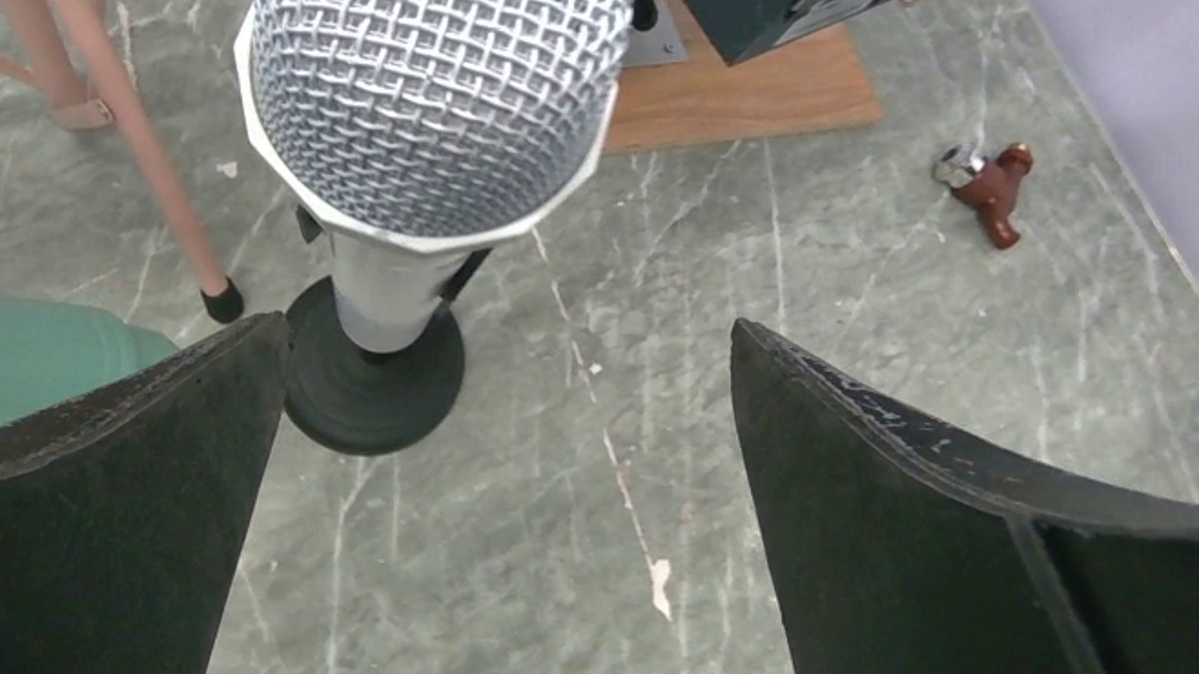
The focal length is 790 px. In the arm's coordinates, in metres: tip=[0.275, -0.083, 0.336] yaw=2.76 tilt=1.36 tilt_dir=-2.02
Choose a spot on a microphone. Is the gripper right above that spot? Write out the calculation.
Microphone: pixel (429, 46)
Where the gripper would land: (353, 526)
Error right in the picture ≈ -0.028 m, after correcting for the viewing angle (in raw pixels, the point is right of the landing spot)
Error up in the picture ≈ 0.000 m
Picture right, in the arm's axes = (cos(yaw), sin(yaw)) = (cos(2.76), sin(2.76)) = (-0.928, 0.372)
Picture up, in the arm's axes = (-sin(yaw), cos(yaw)) = (-0.372, -0.928)
Move = error right × picture right + error up × picture up = -0.028 × (-0.928, 0.372) + 0.000 × (-0.372, -0.928) = (0.026, -0.010) m
New position = tip + move = (0.275, -0.083) + (0.026, -0.010) = (0.301, -0.093) m
Length of the move = √(0.026² + (-0.010)²) = 0.028 m
Lined up (within 0.02 m)? 0.028 ≥ 0.02, so no
